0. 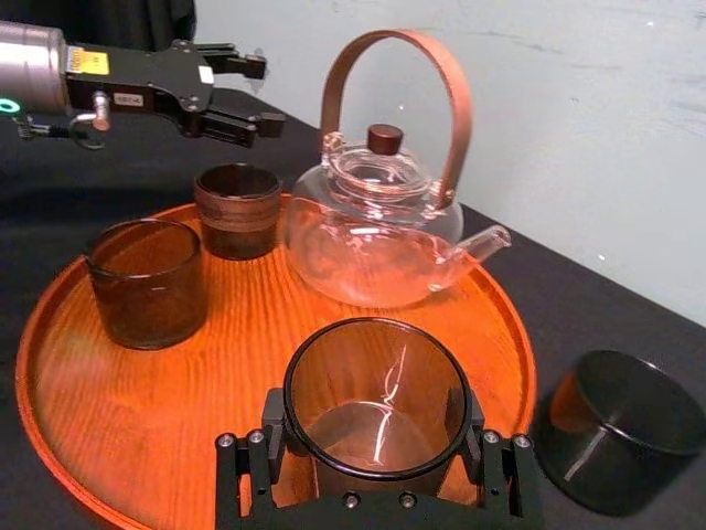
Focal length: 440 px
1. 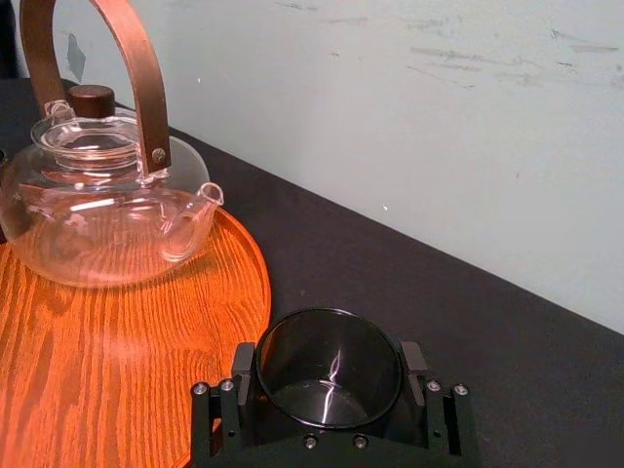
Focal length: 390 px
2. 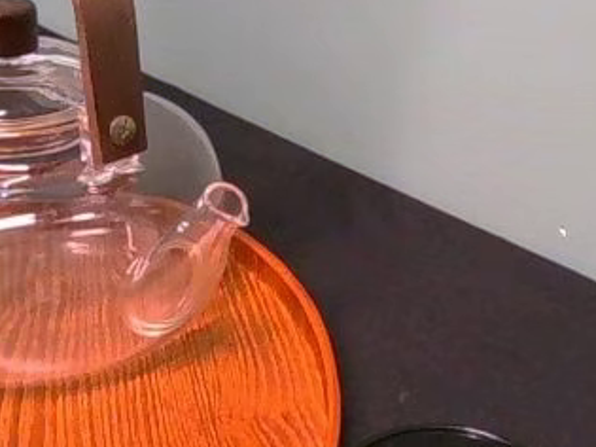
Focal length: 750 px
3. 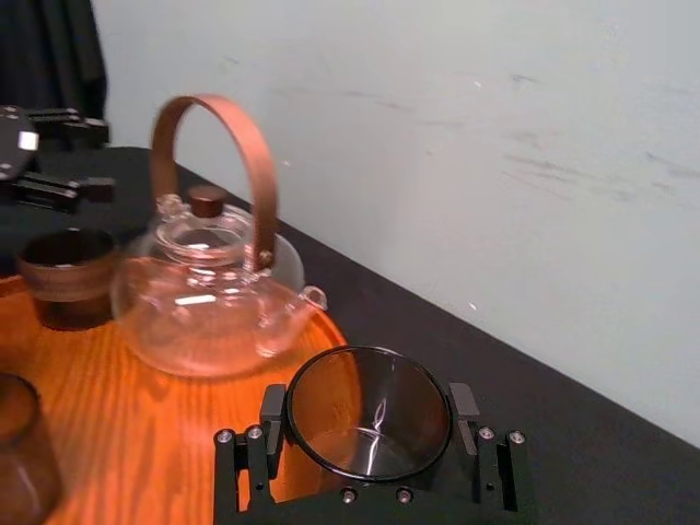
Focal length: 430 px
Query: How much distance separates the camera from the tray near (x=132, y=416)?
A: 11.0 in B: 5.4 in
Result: A
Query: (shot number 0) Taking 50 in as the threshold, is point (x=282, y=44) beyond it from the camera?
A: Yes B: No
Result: B
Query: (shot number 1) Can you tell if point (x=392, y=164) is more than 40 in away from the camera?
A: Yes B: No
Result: B
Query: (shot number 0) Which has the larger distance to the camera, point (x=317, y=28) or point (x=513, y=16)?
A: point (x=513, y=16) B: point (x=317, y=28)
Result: B
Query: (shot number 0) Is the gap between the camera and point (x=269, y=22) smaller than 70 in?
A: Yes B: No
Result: A
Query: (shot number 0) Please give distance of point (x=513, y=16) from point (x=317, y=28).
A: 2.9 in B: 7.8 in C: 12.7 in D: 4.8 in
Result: C
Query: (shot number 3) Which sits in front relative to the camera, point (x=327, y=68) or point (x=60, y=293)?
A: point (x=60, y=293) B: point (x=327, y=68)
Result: A
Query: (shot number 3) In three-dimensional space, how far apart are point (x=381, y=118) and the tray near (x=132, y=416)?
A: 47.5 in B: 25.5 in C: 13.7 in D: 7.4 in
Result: C
